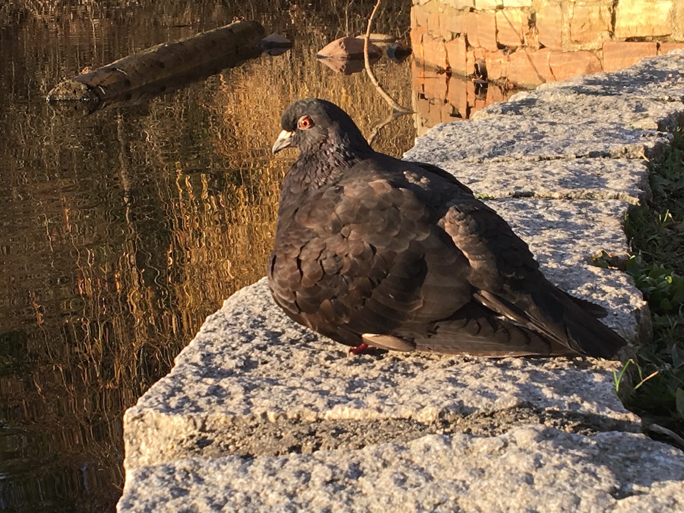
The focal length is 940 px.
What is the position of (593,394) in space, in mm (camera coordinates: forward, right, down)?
(2229, 596, 328)

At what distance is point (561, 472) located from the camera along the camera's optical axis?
185 cm

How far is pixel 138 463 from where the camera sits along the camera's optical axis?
2217mm

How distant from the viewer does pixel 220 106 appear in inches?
360

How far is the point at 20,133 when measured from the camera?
8.17 m

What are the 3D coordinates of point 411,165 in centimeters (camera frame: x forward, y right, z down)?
(283, 21, -27)

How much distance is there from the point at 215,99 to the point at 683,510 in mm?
8312

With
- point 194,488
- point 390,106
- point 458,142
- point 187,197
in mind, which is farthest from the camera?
point 390,106

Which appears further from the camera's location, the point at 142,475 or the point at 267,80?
the point at 267,80

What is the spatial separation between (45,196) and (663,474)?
5272 mm

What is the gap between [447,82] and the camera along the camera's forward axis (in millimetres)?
10227

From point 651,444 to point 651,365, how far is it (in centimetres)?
70

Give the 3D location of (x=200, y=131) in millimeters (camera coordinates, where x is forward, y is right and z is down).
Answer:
(8047, -1214, -1067)

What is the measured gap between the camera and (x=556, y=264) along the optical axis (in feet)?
10.0

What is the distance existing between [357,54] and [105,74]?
3592 mm

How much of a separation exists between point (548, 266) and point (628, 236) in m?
0.67

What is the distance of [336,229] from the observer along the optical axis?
2.52m

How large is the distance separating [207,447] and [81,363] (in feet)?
7.11

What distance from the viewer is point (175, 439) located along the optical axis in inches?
86.4

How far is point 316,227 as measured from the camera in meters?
2.57

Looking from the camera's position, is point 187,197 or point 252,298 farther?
point 187,197

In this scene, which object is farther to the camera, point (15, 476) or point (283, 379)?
point (15, 476)

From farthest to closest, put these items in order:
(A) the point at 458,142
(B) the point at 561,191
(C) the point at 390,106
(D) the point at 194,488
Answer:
(C) the point at 390,106, (A) the point at 458,142, (B) the point at 561,191, (D) the point at 194,488
